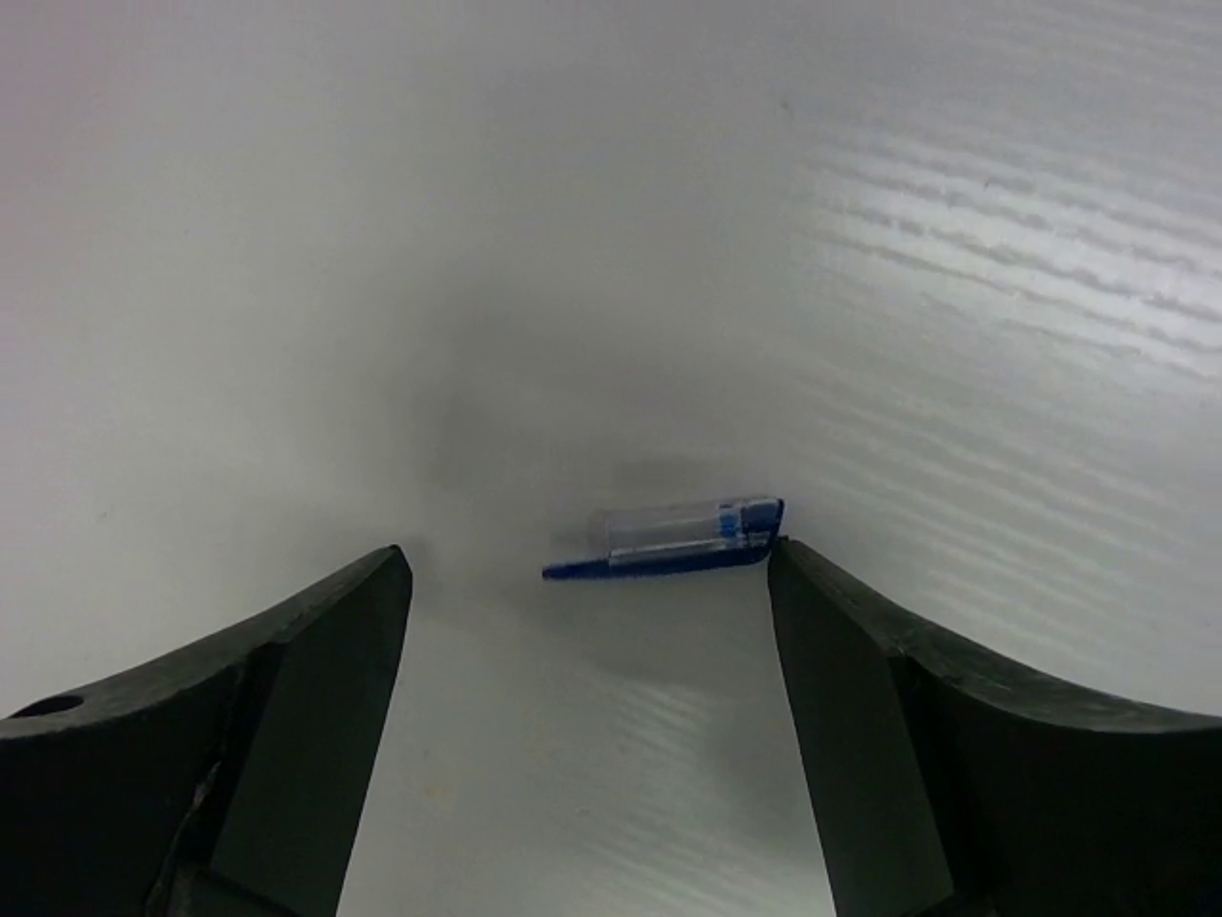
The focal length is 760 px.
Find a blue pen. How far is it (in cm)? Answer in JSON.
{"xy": [718, 533], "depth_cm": 15.3}
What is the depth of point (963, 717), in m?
0.069
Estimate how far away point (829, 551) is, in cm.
15.0
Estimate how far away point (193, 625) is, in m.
0.183
